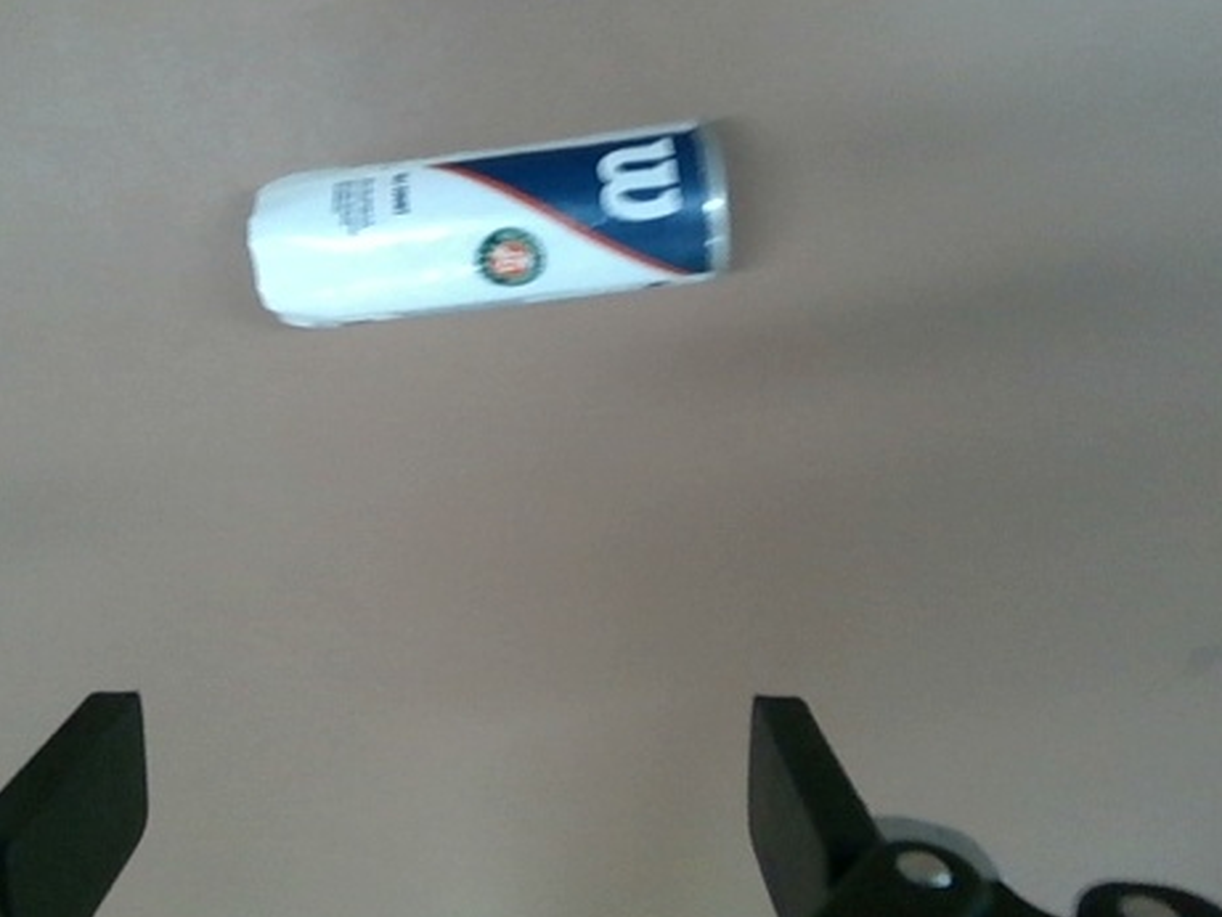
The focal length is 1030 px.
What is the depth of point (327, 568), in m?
0.570
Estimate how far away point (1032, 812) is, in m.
0.582
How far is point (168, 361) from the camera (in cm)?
54.7
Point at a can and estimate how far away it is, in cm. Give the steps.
Pixel: (605, 213)
Edges: (254, 260), (724, 197)
Size in pixels = sqrt((724 - 254)^2 + (260 - 197)^2) = 474 px
Physical size ≈ 21.1 cm
Distance from the camera = focal length * physical size / size in pixels = 1030 * 21.1 / 474 = 45.9 cm
